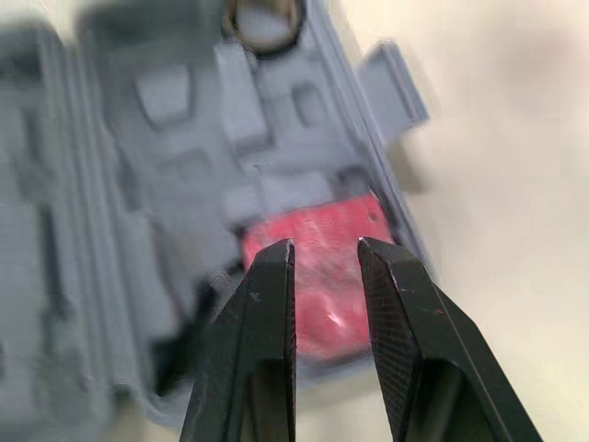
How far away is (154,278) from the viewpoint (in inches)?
5.59

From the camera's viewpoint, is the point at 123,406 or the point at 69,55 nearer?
the point at 123,406

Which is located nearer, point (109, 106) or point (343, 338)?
point (343, 338)

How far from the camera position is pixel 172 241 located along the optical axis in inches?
5.96

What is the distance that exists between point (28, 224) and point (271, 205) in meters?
0.101

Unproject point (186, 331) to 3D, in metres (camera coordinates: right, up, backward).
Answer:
(-0.043, -0.042, -0.140)

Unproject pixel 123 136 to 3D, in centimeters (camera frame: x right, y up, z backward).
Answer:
(-8.0, 4.0, -16.6)

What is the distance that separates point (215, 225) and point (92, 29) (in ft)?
0.394

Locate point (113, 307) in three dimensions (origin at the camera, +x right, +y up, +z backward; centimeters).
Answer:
(-6.9, -3.2, -13.5)

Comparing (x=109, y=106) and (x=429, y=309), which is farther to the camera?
(x=109, y=106)

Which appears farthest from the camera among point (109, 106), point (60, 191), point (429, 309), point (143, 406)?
point (109, 106)

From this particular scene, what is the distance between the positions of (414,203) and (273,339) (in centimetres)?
11.7

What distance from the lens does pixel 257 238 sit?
138 millimetres

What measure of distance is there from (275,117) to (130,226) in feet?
0.259

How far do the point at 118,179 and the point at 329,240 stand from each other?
9.6 cm

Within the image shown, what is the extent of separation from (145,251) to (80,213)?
3.0 cm

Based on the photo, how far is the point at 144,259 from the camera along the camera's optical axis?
14.4 cm

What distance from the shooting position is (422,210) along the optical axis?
0.159m

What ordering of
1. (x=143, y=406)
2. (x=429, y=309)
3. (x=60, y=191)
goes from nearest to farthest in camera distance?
(x=429, y=309), (x=143, y=406), (x=60, y=191)

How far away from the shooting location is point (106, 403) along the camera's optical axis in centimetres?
12.8

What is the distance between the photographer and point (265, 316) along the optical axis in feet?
0.213

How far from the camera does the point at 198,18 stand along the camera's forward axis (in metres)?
0.182

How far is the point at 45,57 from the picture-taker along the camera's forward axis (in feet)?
0.533
